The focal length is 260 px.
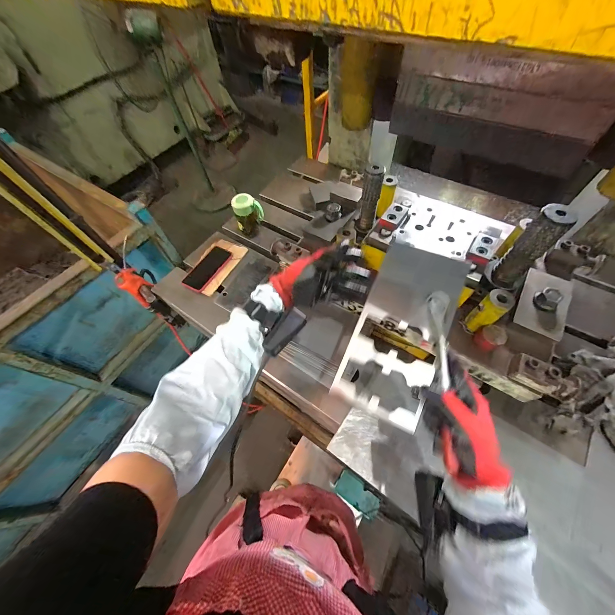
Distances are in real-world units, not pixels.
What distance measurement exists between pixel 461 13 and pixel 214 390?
364 mm

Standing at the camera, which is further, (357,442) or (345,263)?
(357,442)

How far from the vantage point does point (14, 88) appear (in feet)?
5.344

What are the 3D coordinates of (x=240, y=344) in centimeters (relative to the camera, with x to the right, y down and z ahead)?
(-9.0, 5.0, 34.9)

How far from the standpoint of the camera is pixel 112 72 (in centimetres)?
162.1

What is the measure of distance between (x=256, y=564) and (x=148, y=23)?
2.542 meters

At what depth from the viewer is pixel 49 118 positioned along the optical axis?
179.1 centimetres

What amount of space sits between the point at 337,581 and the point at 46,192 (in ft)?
3.161

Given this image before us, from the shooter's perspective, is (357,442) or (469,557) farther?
(357,442)

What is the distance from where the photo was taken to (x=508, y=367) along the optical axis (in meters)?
0.473

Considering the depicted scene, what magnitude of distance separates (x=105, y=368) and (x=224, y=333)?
1081mm

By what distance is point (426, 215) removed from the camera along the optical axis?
56.2 cm

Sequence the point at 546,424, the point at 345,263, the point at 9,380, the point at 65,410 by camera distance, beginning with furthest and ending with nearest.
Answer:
the point at 65,410, the point at 9,380, the point at 546,424, the point at 345,263

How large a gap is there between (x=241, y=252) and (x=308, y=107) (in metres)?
0.716

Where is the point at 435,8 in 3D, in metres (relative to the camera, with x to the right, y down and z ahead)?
(0.053, -0.124, 0.108)

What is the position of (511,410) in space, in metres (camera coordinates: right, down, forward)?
(0.447, 0.225, 0.568)

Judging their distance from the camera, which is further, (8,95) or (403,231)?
(8,95)

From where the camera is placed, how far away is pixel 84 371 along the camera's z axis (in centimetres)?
103.6

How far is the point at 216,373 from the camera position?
0.331 meters

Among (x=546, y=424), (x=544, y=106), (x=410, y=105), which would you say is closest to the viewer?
(x=544, y=106)

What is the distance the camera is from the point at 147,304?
0.811 meters

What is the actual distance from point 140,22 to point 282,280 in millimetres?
2238

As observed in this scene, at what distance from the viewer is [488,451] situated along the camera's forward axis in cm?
28.9
